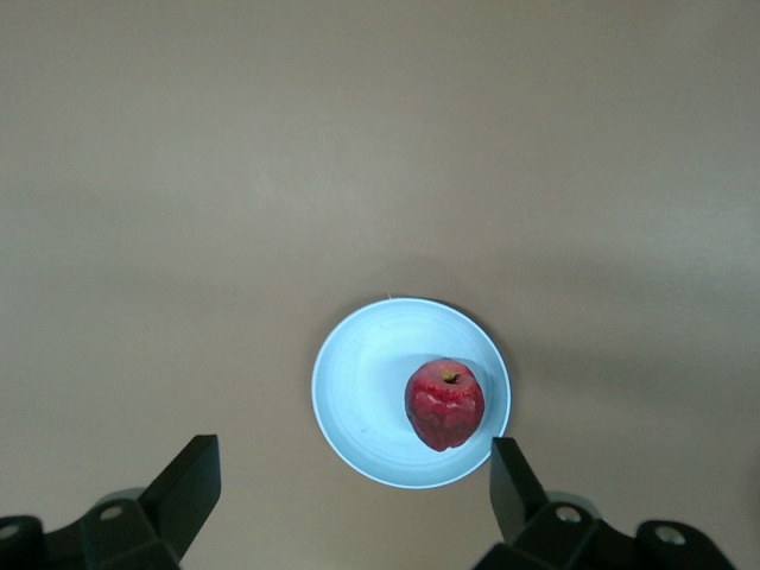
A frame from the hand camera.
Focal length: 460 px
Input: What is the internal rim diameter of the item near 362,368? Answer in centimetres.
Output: 18.7
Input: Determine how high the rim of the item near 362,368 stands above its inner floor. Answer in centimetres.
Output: 1.7
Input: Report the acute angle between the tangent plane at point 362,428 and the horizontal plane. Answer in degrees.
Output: 12
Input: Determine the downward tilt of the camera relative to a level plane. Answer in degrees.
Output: 79
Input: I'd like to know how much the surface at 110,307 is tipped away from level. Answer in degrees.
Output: 0
